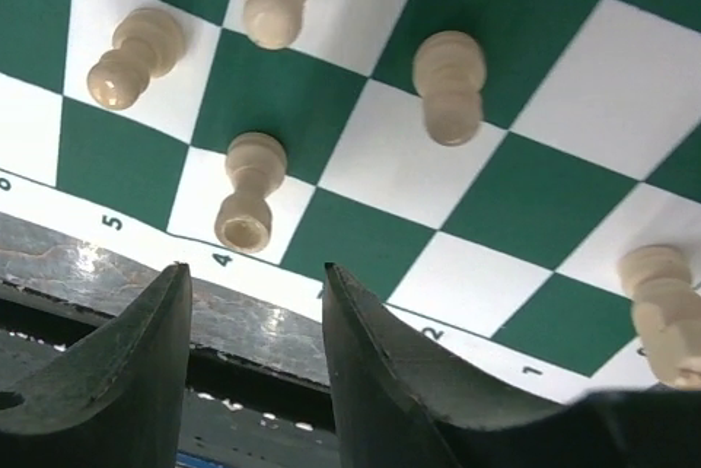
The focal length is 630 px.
Question: Which side of the frame should the arm head for if it wants to touch the board at column 676, row 57: left or right?
[A] right
[B] left
Answer: A

Question: If air were blown at the pale pawn at column 149, row 37 from the outside inward toward the photo's middle, which way would the pale pawn at column 149, row 37 be pushed, left or right?
[A] left
[B] right
Answer: B

